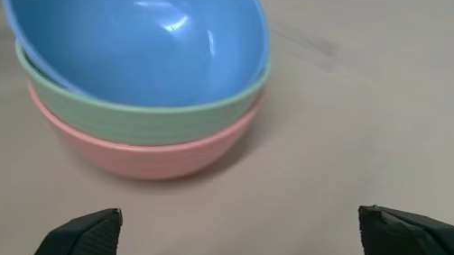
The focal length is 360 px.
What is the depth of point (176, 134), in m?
0.175
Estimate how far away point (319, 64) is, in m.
0.331
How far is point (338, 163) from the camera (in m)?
0.250
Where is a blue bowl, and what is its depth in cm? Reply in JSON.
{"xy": [136, 32], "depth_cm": 24.4}
